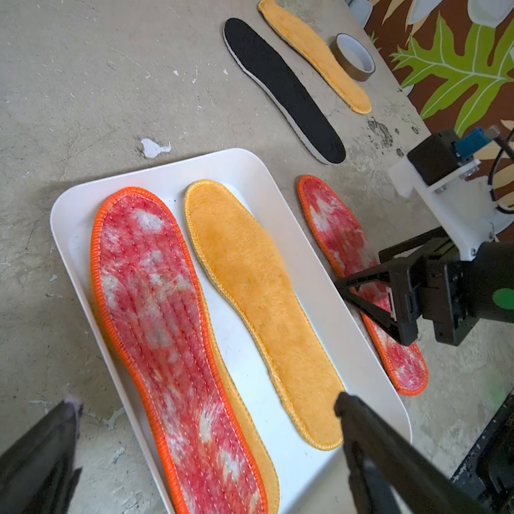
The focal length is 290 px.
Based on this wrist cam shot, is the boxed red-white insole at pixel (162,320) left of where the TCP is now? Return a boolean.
True
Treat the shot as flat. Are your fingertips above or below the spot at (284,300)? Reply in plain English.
The fingertips appear below the spot at (284,300) in the shot.
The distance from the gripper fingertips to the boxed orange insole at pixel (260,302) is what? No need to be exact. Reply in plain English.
The distance separating the boxed orange insole at pixel (260,302) from the fingertips is 16 cm.
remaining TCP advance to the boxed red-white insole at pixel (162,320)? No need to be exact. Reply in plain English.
The forward offset of the boxed red-white insole at pixel (162,320) from the gripper's fingertips along the tool axis is 10 cm.
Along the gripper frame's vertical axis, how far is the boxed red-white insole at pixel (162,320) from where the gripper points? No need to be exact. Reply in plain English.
The TCP, moving up or down in the gripper frame to center on the boxed red-white insole at pixel (162,320), needs to go 4 cm down.
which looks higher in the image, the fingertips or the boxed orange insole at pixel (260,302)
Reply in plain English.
The boxed orange insole at pixel (260,302) is higher in the image.
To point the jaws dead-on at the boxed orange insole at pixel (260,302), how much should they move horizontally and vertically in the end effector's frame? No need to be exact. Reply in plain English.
To line the gripper up with the boxed orange insole at pixel (260,302) in its own frame, it should move 4 cm right and 6 cm down.
